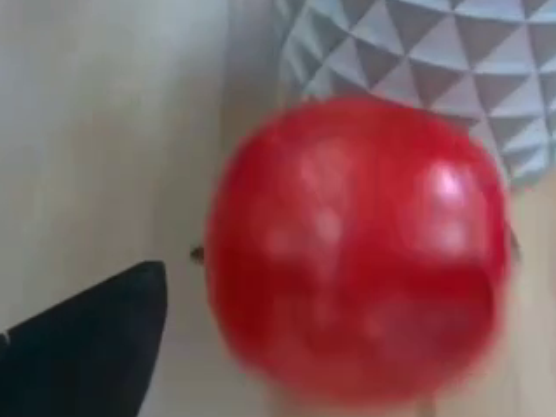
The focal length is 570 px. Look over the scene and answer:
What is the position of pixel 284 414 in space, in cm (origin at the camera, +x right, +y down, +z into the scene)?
(0.2, 6.4, 17.7)

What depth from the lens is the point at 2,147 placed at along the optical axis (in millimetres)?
235

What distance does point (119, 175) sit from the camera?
0.745 ft

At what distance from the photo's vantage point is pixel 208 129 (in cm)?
23.9

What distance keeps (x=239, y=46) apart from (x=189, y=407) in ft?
0.52

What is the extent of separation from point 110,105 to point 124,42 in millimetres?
38

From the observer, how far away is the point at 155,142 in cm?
23.5

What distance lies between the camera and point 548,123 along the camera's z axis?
0.570 ft

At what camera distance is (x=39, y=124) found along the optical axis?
0.788 ft

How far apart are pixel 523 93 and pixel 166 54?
0.16 m

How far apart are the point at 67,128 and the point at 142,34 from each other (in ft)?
0.20

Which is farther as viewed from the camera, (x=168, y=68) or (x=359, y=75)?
(x=168, y=68)

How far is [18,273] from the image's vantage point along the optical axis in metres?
0.21

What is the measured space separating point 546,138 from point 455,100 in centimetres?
4.1

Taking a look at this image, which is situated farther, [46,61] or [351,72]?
[46,61]

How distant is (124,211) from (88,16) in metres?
0.11

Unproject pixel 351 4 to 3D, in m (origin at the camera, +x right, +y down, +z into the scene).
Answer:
(0.021, -0.059, 0.161)

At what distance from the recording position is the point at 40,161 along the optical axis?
0.23 meters

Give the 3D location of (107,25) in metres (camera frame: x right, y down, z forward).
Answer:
(-0.079, -0.085, 0.271)

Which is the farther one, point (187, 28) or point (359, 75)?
point (187, 28)

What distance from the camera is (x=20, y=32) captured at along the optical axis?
0.27m
